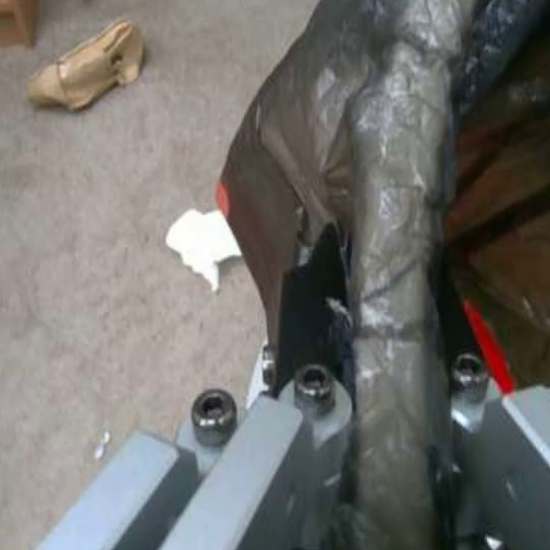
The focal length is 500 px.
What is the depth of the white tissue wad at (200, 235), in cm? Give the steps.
True size ~ 8.1 cm
Edges: (180, 215), (225, 260)
Size in the image = sqrt((225 - 180)**2 + (260 - 215)**2) = 64 px
Depth = focal length * true size / size in the image = 500 * 8.1 / 64 = 63.3 cm
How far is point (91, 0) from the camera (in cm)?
97.6
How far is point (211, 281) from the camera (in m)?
0.65
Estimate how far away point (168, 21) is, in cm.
94.7
